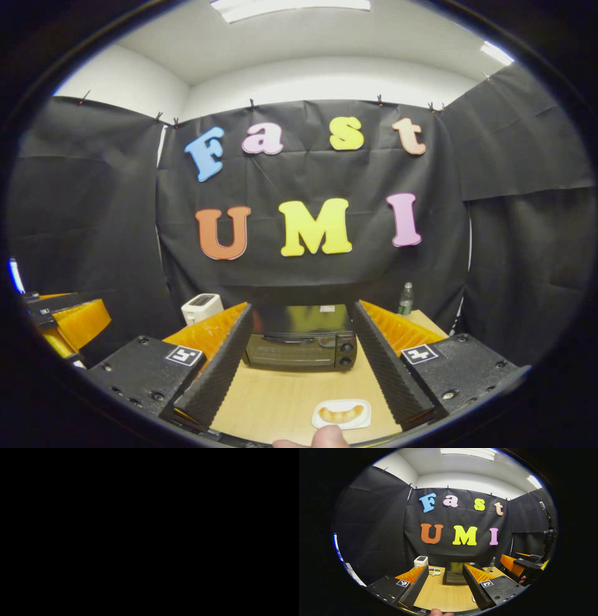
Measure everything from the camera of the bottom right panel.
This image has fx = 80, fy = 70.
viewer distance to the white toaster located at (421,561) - 63 centimetres
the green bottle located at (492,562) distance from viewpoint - 70 centimetres
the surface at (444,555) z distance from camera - 92 centimetres
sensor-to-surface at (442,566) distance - 91 centimetres
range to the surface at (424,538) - 93 centimetres
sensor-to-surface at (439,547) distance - 93 centimetres
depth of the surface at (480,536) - 94 centimetres
